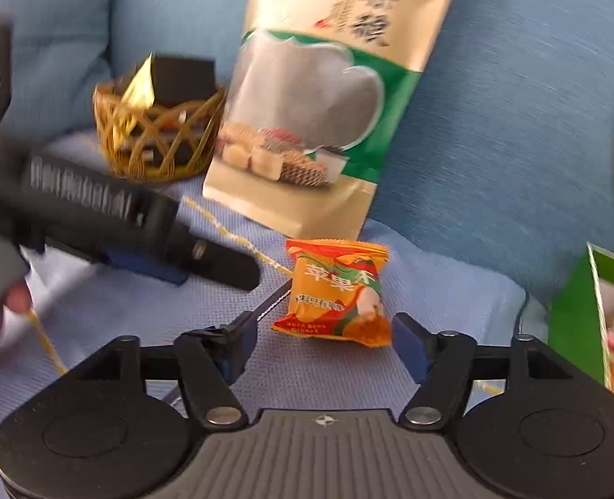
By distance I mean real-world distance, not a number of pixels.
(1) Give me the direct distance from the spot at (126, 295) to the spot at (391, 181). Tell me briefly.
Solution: Best guess: 21.4 cm.
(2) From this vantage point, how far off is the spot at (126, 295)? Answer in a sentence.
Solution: It's 20.3 cm away.
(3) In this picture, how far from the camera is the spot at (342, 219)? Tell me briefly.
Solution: Around 24.4 cm.
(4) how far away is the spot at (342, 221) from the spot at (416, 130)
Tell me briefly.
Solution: Approximately 9.2 cm.
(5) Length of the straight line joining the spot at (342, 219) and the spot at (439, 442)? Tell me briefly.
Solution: Somewhere around 20.3 cm.
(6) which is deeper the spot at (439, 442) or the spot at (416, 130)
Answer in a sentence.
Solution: It would be the spot at (416, 130).
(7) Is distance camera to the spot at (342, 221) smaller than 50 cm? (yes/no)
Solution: yes
